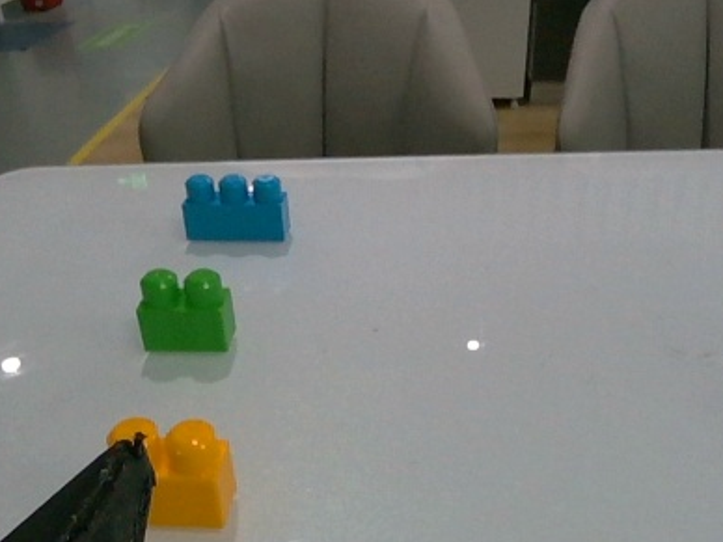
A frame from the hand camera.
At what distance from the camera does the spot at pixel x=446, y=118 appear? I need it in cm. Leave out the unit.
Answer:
93.6
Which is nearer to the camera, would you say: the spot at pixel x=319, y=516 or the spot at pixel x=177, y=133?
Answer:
spot at pixel x=319, y=516
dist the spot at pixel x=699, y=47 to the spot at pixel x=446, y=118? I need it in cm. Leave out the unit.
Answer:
33.3
